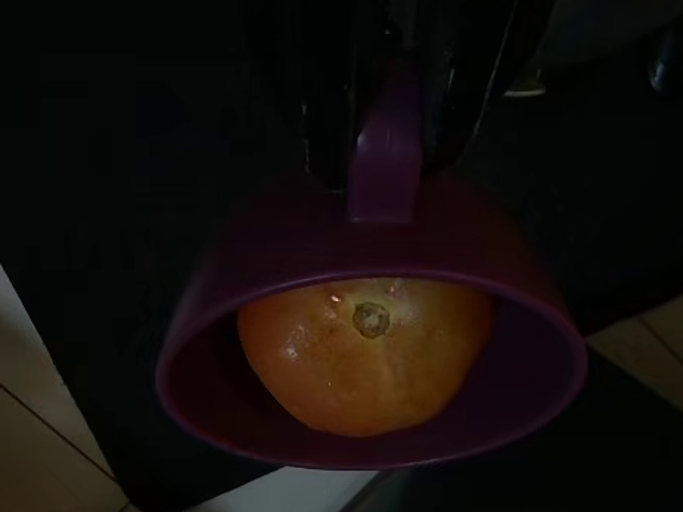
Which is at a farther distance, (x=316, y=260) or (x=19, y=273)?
(x=19, y=273)

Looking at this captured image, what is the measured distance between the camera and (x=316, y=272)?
3.61 inches

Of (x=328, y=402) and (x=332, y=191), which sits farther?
(x=328, y=402)

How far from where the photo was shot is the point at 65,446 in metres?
0.640

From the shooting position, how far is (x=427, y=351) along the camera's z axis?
0.429 ft

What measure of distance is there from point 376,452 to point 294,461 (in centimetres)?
2.2

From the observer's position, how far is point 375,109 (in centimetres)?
8.5

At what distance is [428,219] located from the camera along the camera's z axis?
0.103 meters

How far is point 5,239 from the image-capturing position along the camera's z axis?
2.012 ft

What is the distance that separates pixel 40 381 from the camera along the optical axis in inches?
24.95

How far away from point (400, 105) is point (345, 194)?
1.8 cm

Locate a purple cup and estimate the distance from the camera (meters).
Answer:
[376, 244], 0.096 meters

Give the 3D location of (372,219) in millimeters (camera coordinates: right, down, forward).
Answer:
(5, -6, 99)

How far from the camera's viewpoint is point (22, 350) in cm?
62.9

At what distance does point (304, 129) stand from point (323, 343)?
6.1cm

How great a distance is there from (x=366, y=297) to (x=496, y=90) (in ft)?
0.184

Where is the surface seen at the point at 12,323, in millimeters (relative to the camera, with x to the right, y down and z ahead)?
(-350, 72, 626)
